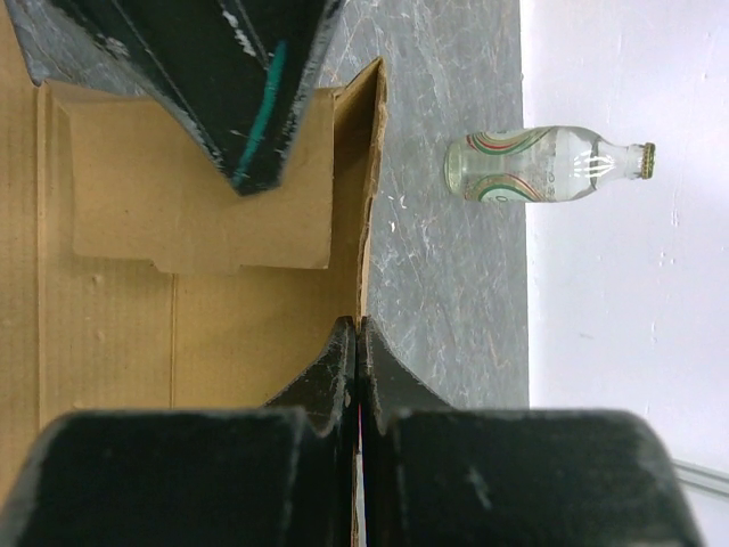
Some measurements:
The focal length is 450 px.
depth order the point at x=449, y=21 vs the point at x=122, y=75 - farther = The point at x=449, y=21
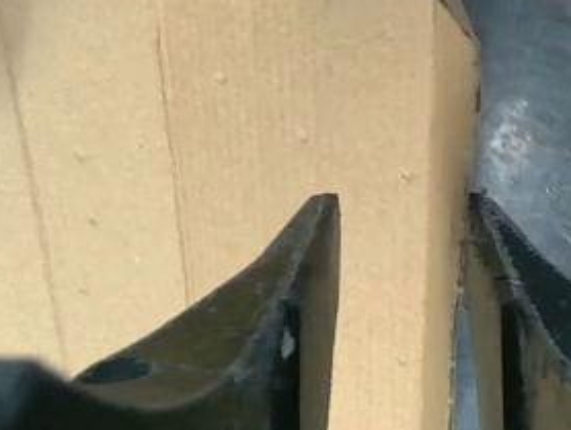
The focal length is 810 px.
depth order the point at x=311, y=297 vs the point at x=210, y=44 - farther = The point at x=210, y=44
